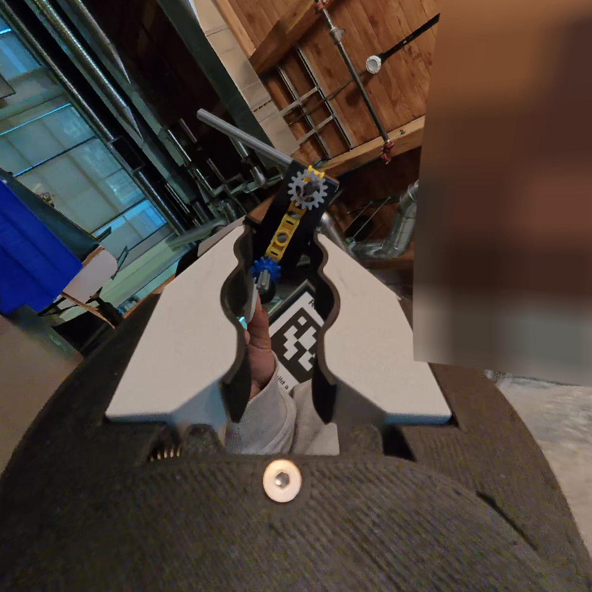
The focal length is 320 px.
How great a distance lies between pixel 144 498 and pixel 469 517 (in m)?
0.048

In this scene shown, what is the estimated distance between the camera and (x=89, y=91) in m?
4.499

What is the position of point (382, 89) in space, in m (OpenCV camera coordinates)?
(0.725, -1.781, 2.547)

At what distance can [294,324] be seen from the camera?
0.898 metres

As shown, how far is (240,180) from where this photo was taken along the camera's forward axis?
4137 mm

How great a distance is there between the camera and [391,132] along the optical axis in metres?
2.729

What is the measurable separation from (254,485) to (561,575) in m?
0.044

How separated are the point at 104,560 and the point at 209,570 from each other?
0.046 feet

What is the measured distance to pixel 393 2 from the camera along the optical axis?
206.7 centimetres

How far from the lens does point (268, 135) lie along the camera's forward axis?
267.2 centimetres

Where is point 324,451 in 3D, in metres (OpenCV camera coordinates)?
(0.023, 0.126, 0.286)

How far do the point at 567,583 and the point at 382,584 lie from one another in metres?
0.026

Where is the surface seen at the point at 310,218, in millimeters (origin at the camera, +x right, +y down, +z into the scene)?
(6, -34, 131)

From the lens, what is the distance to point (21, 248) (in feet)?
1.242

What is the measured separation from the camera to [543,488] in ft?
0.191

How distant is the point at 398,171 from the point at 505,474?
3268 mm

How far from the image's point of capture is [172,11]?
229.1cm
